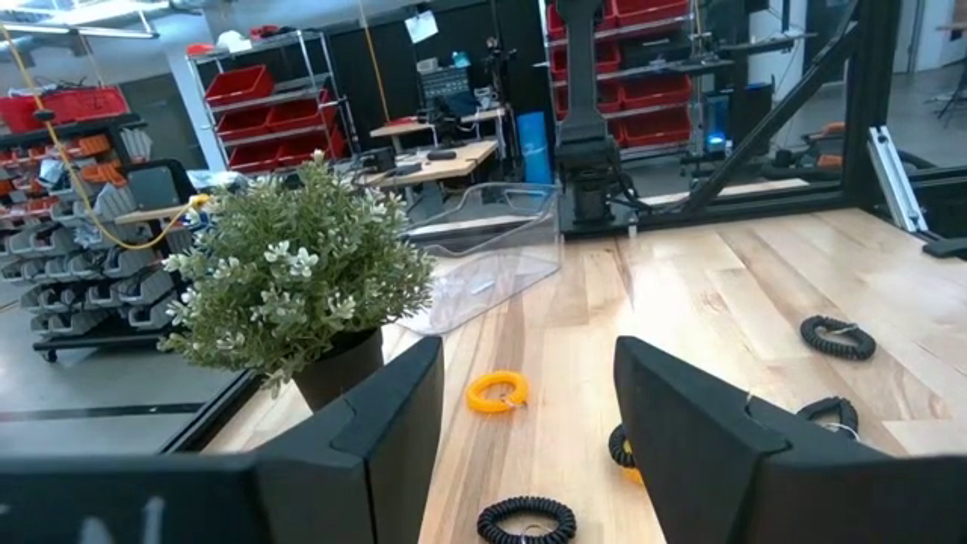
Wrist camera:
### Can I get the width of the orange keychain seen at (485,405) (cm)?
roughly 5.5 cm

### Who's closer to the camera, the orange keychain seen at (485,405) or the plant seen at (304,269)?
the plant

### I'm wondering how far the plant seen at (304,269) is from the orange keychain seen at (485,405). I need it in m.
roughly 0.191 m

